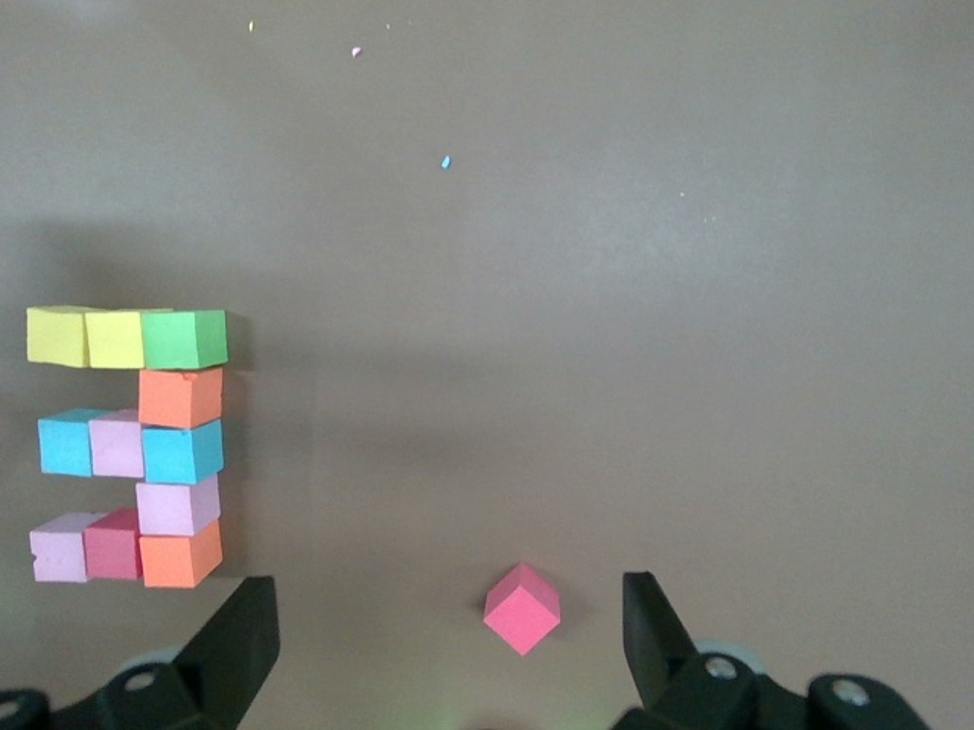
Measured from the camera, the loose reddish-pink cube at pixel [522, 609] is 63.0 cm away.
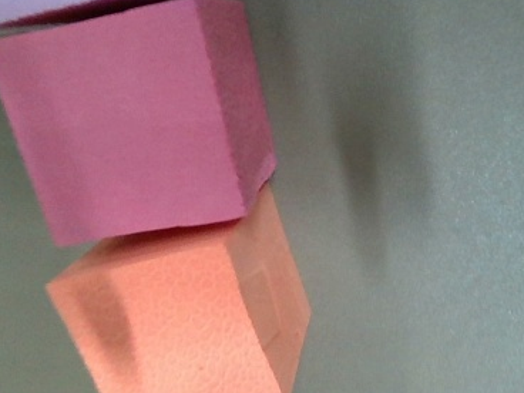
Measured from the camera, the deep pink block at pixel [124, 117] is 14.5 cm away.
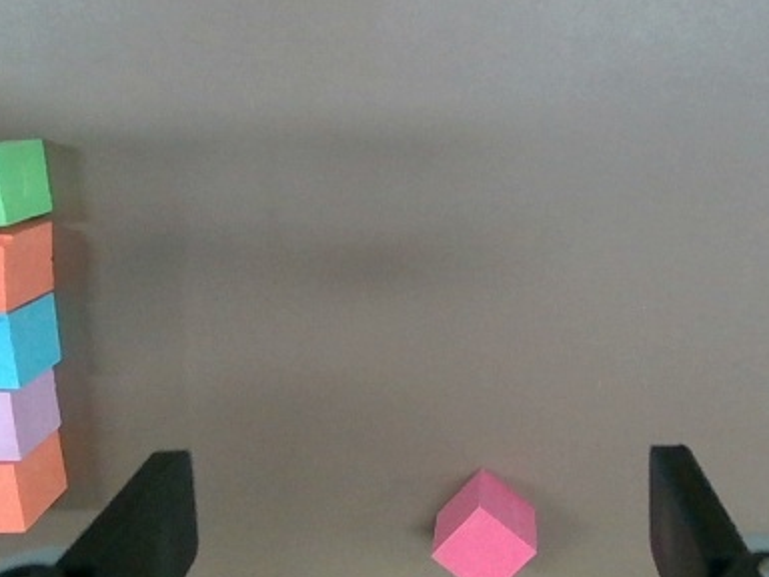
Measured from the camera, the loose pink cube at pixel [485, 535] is 60.0 cm away.
